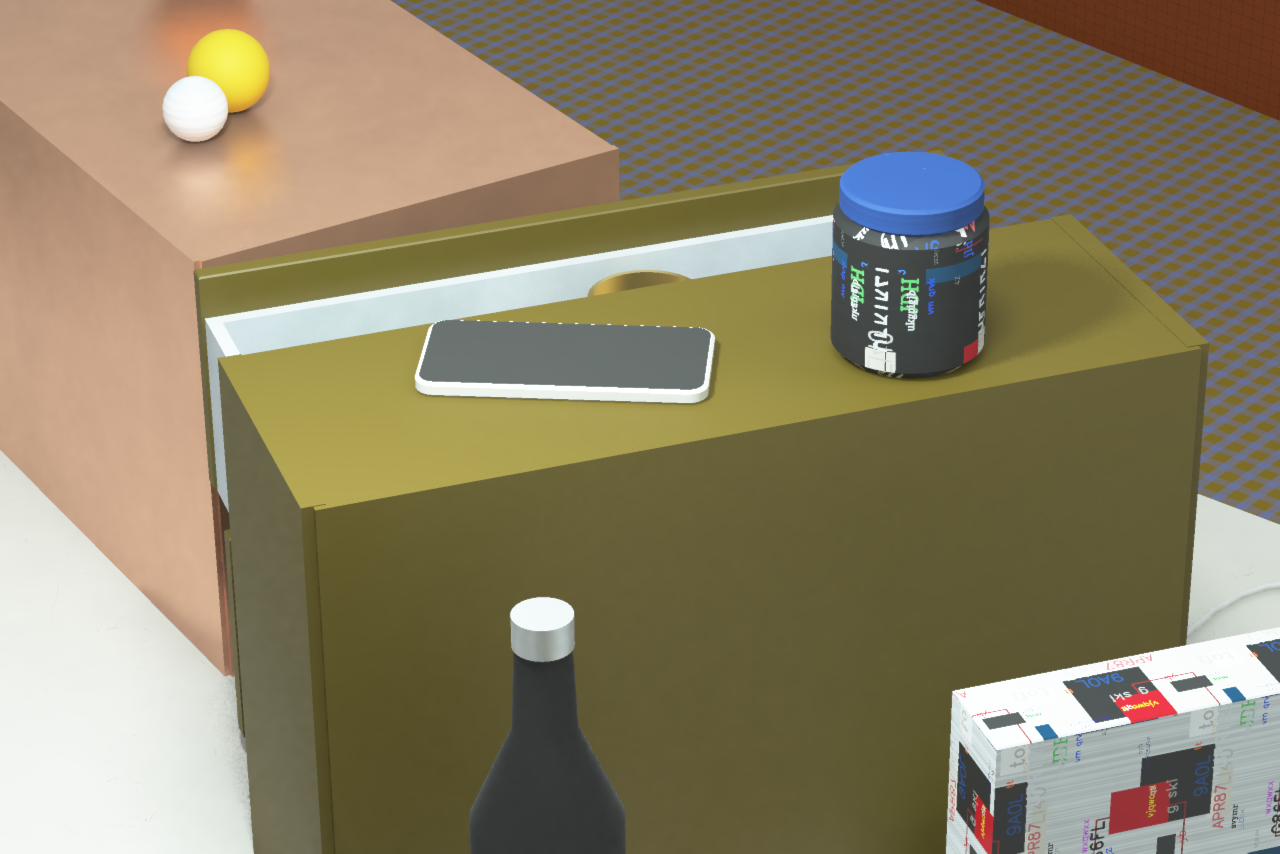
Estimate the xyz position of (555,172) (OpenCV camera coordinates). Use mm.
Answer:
(-51, -154, 2194)

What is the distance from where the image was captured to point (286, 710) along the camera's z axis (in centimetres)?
189.0

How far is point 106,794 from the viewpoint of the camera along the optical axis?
211.0 centimetres

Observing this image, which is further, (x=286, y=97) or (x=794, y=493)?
(x=286, y=97)

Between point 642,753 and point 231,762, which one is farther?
point 231,762

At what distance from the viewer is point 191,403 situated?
84.45 inches

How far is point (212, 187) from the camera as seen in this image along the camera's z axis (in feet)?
7.120

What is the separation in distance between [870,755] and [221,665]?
46.3 centimetres

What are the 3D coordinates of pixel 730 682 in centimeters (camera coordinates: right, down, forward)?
(4.7, 13.3, 190.0)

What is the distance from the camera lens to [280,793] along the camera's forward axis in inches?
76.65

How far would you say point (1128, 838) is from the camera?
1.732 metres

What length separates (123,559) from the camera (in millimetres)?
2318

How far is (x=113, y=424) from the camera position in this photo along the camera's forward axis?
7.440ft

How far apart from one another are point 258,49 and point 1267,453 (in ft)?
7.704

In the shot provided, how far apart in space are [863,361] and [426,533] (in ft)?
0.824

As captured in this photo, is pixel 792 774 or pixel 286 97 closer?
pixel 792 774

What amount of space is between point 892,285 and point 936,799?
1.015ft
